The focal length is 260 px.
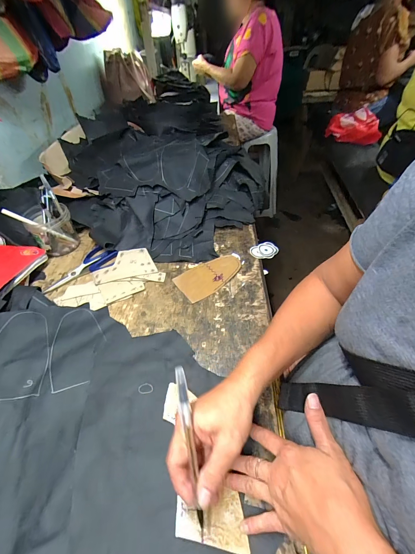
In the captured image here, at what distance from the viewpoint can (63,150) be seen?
0.783m

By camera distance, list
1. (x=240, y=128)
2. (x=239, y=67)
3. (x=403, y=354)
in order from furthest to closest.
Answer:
1. (x=240, y=128)
2. (x=239, y=67)
3. (x=403, y=354)

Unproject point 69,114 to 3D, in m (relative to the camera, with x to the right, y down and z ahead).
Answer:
(-0.513, -0.602, 0.959)

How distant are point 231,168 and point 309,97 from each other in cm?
229.2

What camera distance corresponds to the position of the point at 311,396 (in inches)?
10.78

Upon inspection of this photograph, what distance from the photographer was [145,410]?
0.349m

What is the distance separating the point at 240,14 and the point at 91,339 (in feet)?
6.766

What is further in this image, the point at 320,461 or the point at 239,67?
the point at 239,67

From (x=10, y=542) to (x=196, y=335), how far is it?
0.302 metres

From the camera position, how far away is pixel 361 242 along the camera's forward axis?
0.275m

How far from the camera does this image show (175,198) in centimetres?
61.6

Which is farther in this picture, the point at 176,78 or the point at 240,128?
the point at 240,128

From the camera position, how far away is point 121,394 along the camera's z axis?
14.33 inches

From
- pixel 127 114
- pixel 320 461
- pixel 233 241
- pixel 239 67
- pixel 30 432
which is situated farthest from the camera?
pixel 239 67

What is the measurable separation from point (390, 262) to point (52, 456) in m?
0.432

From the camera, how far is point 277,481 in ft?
0.790

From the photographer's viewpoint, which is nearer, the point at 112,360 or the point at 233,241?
the point at 112,360

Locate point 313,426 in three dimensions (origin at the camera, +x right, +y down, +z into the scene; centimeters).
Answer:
(10.6, 15.0, 25.8)

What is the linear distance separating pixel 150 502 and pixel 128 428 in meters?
0.082

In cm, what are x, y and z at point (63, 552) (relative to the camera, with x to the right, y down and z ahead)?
(-14.4, 27.4, 25.7)

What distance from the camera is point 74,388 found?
1.211 feet

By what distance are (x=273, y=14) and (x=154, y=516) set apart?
1853 millimetres

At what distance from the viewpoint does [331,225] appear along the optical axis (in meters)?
1.881
